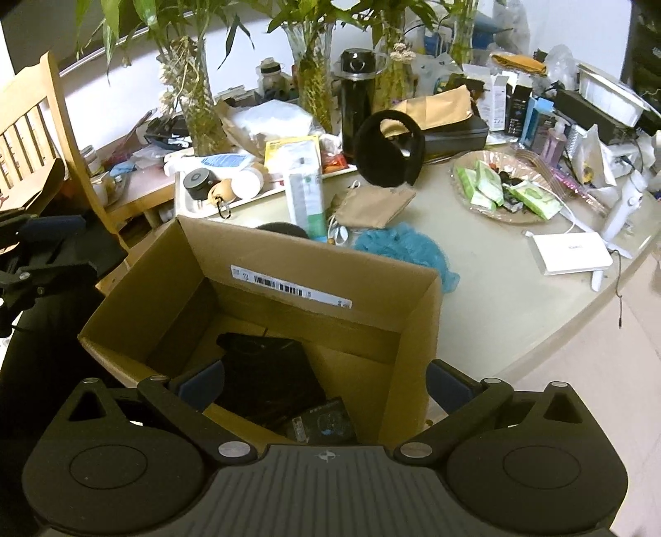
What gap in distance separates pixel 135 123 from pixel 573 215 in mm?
1290

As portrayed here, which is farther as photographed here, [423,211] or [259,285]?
[423,211]

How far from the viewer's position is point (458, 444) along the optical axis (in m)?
0.062

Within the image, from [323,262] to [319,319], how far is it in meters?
0.079

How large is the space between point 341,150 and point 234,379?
47.3cm

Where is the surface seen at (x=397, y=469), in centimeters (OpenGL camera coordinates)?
(1.4, -3.7, -5.3)

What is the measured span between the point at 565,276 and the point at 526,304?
11.1cm

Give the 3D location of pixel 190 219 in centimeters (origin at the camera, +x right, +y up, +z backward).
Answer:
(-12.8, 6.3, -26.7)

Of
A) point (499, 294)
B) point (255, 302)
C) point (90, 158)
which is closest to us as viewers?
point (255, 302)

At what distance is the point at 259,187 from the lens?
0.488m

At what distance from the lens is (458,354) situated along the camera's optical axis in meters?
0.342

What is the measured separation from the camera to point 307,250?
0.241 m

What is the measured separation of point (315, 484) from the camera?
0.161 ft

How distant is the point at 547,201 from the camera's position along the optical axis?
0.431m

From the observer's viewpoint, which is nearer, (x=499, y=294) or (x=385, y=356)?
(x=385, y=356)

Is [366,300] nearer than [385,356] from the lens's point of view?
Yes

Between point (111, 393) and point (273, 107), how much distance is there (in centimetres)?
65.7

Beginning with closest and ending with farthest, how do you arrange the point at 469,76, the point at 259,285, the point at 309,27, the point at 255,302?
the point at 259,285 → the point at 255,302 → the point at 309,27 → the point at 469,76

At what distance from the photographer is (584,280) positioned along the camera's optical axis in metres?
0.382

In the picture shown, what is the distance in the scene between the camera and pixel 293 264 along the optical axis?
0.256m

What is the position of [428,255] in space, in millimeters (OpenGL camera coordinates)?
(110, 34, -321)

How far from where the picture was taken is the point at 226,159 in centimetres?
54.4

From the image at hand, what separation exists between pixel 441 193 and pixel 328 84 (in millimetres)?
326
